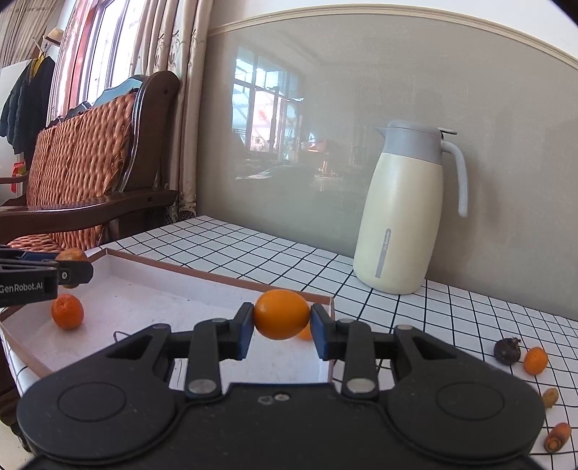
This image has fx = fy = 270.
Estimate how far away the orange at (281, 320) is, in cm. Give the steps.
Actual span: about 2.7 cm
Edges: (281, 289), (281, 339)
Apparent span = 339 - 289 = 50 px
Depth = focal length * actual span / apparent span = 270 * 2.7 / 50 = 14.6 cm
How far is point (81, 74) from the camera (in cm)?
127.3
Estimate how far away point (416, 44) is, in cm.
38.5
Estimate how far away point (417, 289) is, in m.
0.421
